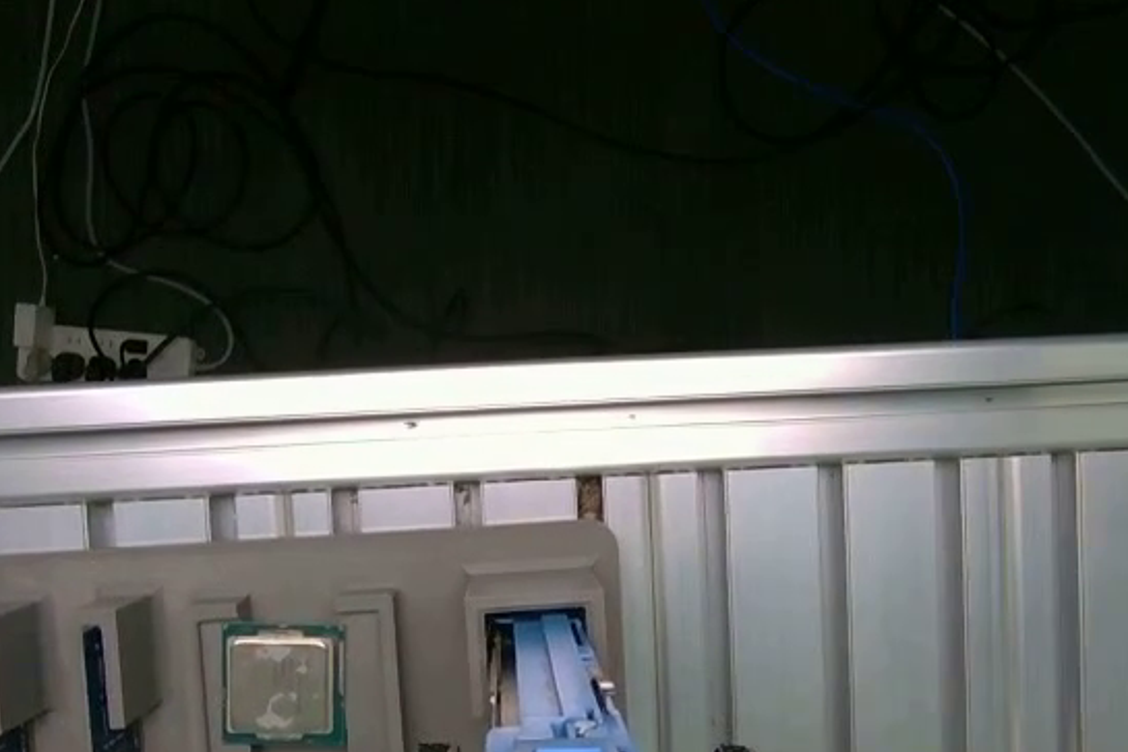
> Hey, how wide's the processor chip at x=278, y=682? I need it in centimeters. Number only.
3.7
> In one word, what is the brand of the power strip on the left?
Unknown
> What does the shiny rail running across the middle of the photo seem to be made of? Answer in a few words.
Silvery metal, probably aluminium
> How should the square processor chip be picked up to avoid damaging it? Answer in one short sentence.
Hold it gently by its edges and avoid touching the contacts underneath.
